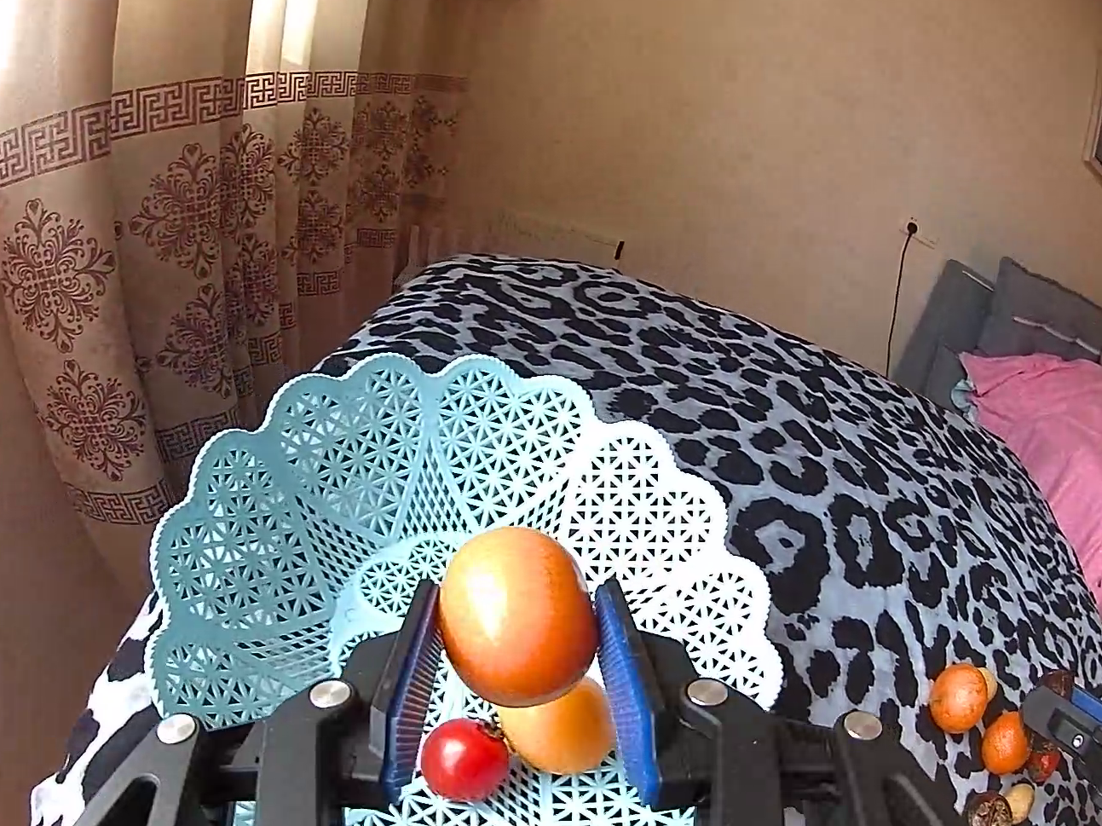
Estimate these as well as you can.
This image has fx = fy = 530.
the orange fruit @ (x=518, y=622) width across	3.2 centimetres
